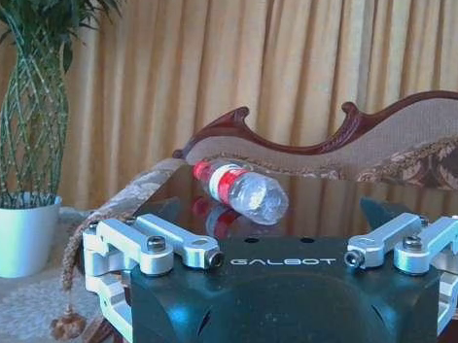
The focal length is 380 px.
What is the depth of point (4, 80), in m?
2.454
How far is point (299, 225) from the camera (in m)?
0.533
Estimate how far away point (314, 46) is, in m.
2.525
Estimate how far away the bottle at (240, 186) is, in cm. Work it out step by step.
Actual span ~ 5.8 cm
Edge pixels: (229, 206), (250, 171)
Span in pixels = sqrt((250 - 229)**2 + (206 - 171)**2) = 41 px
Depth = focal length * actual span / span in pixels = 380 * 5.8 / 41 = 53.8 cm
